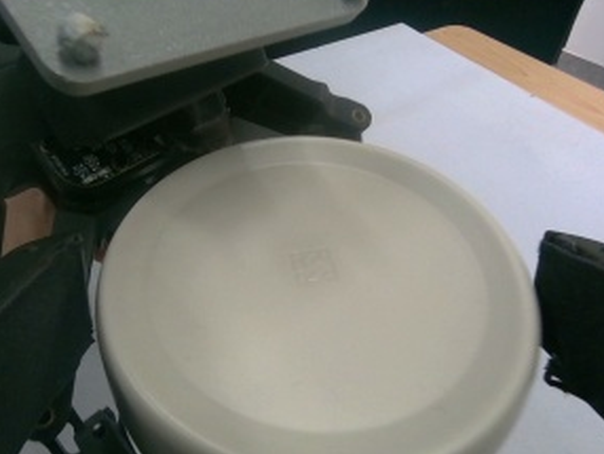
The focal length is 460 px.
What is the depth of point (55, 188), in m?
0.11
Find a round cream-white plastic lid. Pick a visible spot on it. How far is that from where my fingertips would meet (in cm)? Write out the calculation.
Where the fingertips would meet: pixel (301, 248), depth ≈ 11.2 cm
Round cream-white plastic lid: pixel (317, 303), depth ≈ 7.7 cm
Ahead = object depth − fingertip depth = 7.7 − 11.2 = -3.5 cm
Right of the fingertips ≈ 0.0 cm
Down from the fingertips ≈ 0.7 cm
Distance = √(ahead² + right² + down²) = √((-3.5)² + 0.0² + 0.7²) = 3.6 cm
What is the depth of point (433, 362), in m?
0.07
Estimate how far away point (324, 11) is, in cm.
8.2
